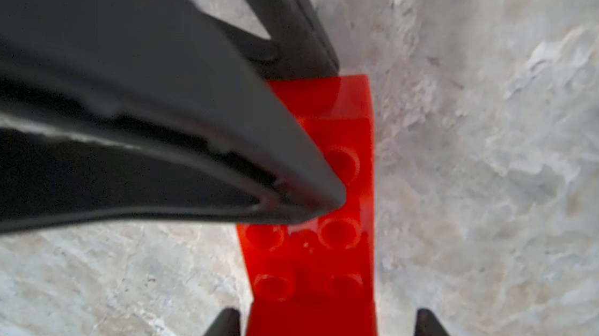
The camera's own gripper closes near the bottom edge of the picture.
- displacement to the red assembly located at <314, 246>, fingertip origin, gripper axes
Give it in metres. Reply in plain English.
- To get to the red assembly located at <314, 246>: 0.005m left, 0.030m up and 0.003m back.
